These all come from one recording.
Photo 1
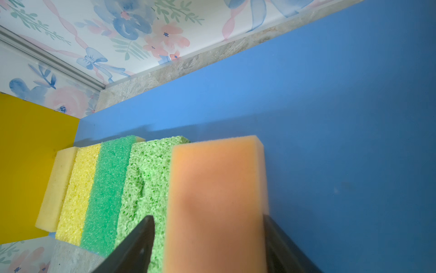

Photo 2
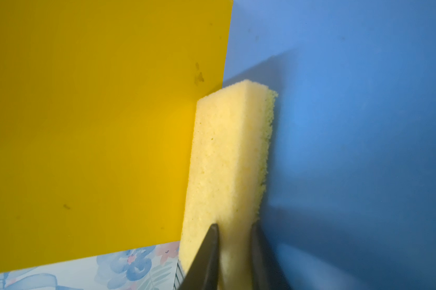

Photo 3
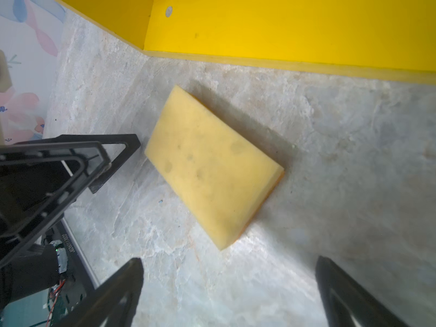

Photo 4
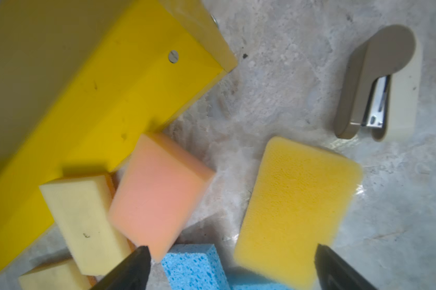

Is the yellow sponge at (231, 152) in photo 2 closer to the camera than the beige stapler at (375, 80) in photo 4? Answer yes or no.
Yes.
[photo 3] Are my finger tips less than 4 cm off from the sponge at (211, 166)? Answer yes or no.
No.
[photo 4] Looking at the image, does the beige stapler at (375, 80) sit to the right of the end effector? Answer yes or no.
Yes.
